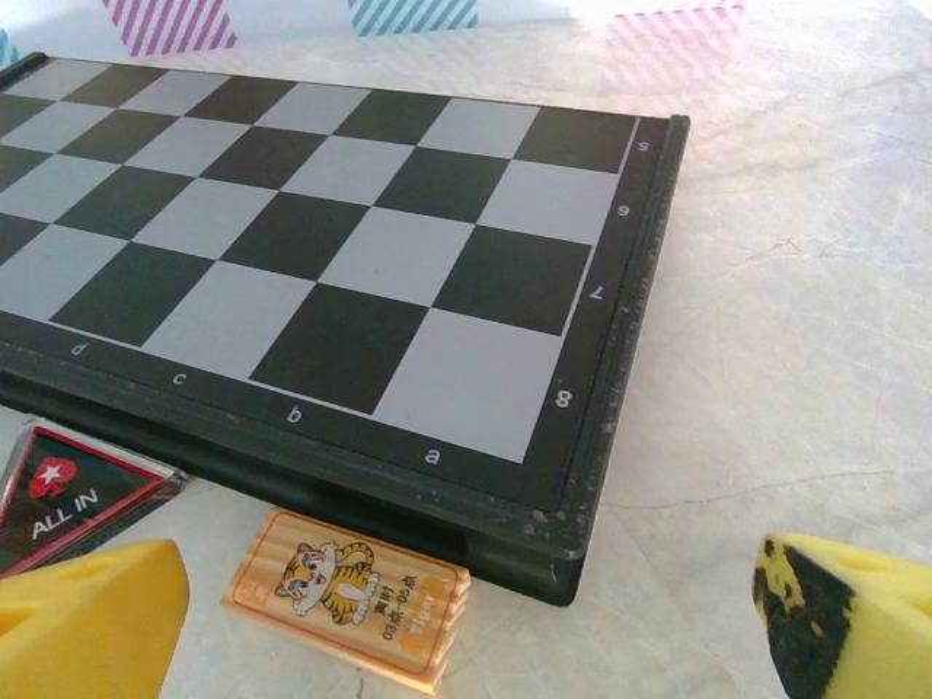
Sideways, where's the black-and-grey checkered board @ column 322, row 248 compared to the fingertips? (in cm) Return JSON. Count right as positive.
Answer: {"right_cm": -4.8}
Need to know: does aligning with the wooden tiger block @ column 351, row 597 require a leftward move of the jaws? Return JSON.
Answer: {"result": true}
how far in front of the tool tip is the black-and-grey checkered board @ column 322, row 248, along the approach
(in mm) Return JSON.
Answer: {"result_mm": 120}
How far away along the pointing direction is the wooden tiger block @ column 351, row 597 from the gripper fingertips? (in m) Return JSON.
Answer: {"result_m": 0.035}
